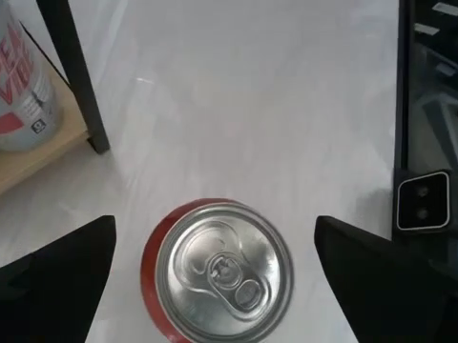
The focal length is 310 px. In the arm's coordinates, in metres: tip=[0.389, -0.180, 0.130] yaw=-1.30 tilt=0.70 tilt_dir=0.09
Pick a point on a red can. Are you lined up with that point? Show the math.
Red can: at (219, 272)
Going straight down, the gripper lands at: (208, 231)
Offset right in the picture ≈ 0.004 m
Offset up in the picture ≈ -0.015 m
Picture right, in the arm's axes = (cos(yaw), sin(yaw)) = (cos(-1.30), sin(-1.30)) = (0.267, -0.964)
Picture up, in the arm's axes = (-sin(yaw), cos(yaw)) = (0.964, 0.267)
Move = offset right · picture right + offset up · picture up = 0.004 · (0.267, -0.964) + (-0.015) · (0.964, 0.267) = (-0.013, -0.008) m
Goal = tip + move = (0.389, -0.180) + (-0.013, -0.008) = (0.376, -0.188) m
Length of the move = √((-0.013)² + (-0.008)²) = 0.015 m
Lined up (within 0.02 m)? 0.015 < 0.02, so yes
